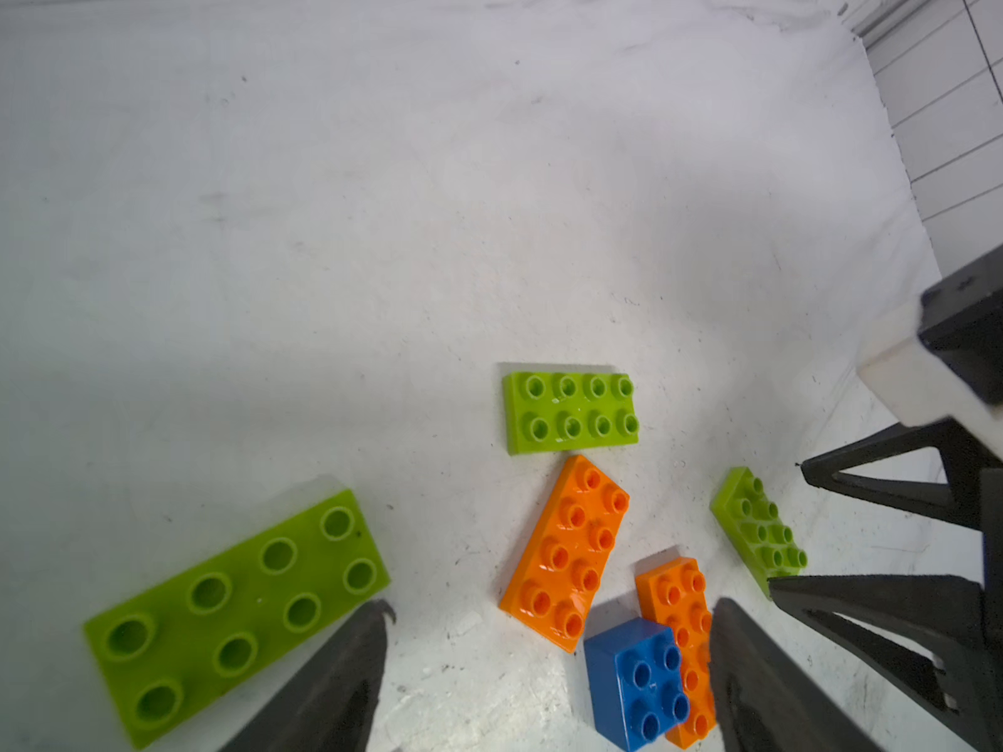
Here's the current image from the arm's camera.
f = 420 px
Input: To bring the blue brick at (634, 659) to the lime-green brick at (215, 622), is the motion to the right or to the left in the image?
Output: left
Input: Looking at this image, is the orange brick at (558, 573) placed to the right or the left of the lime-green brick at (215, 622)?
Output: right
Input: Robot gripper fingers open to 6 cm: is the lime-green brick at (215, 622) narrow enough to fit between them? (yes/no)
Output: yes
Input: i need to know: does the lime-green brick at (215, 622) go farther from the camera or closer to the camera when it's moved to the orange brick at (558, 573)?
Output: farther
